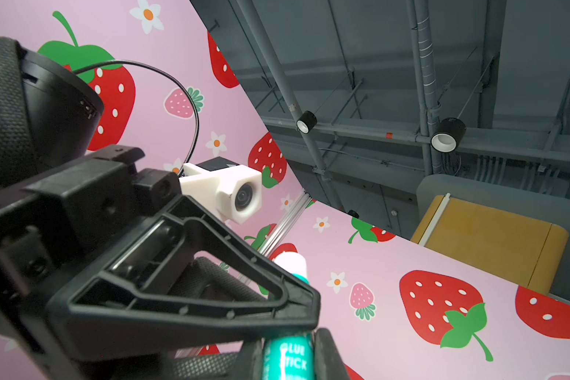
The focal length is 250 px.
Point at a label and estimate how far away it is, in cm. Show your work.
Pixel: (287, 370)
Endpoints: (262, 369), (314, 371)
Span in pixels = √((314 − 262)² + (371 − 369)²) = 52 px
Actual span ≈ 1.6 cm
Depth = focal length × actual span ÷ span in pixels = 250 × 1.6 ÷ 52 = 7.7 cm
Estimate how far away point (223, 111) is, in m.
0.65
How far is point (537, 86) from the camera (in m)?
1.42
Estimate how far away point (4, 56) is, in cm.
11.9
